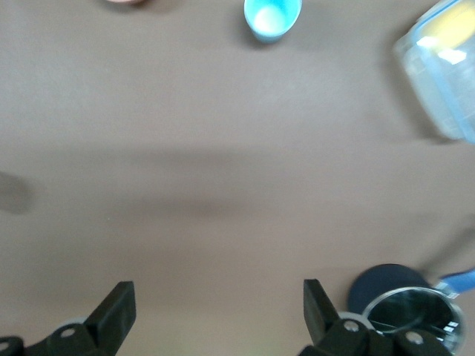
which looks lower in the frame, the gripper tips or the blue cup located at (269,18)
the gripper tips
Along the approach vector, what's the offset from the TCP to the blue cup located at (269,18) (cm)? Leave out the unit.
33
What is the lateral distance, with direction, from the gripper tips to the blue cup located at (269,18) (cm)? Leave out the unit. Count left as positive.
-6
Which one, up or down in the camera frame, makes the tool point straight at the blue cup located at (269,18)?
up
